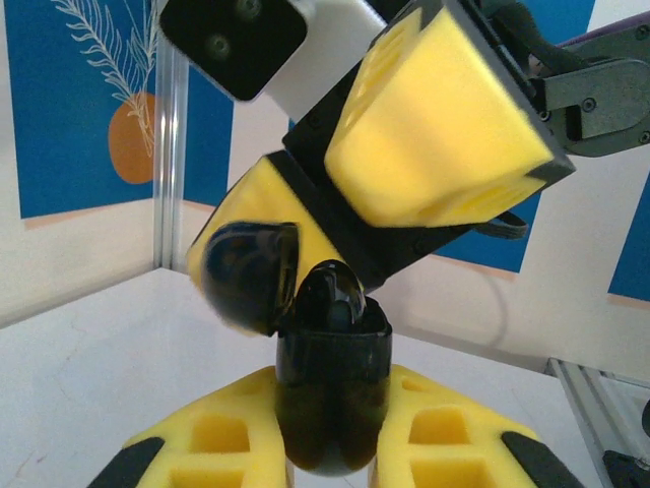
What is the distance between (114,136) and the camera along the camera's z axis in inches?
25.69

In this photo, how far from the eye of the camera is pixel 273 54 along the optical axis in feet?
0.453

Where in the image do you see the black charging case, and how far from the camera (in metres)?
(334, 397), 0.063 metres

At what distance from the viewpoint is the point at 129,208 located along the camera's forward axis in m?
0.713

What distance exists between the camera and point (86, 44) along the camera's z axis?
0.574 m

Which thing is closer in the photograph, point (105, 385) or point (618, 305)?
point (105, 385)

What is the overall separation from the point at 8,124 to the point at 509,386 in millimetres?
734

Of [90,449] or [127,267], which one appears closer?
[90,449]

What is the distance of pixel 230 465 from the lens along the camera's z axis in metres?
0.056

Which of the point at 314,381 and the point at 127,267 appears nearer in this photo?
the point at 314,381

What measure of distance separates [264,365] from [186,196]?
422 millimetres

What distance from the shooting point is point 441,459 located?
0.184 feet

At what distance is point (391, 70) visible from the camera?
73mm

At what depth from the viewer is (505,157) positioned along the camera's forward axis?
69mm

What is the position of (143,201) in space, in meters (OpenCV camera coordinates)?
(-0.341, -0.075, 0.745)

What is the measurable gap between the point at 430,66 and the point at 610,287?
0.665m

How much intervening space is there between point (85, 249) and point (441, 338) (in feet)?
1.990

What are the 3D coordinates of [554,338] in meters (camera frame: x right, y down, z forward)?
(0.361, 0.152, 0.626)
